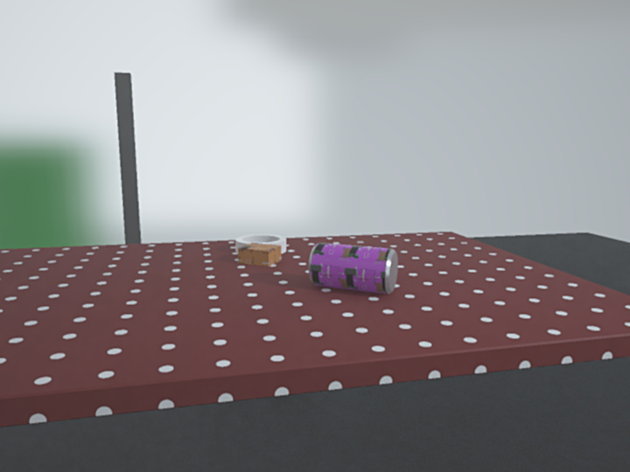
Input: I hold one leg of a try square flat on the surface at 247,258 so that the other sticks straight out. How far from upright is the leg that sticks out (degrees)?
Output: 90°
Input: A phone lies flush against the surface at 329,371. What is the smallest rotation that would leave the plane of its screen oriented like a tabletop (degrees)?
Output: 90°
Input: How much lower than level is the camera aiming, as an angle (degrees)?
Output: 11°
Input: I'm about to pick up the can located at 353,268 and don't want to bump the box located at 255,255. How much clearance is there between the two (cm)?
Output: 12.3 cm
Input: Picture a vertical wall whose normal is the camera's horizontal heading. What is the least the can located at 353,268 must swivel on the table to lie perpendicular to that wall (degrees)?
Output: 69°
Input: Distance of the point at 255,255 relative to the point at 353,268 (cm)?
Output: 23.7 cm
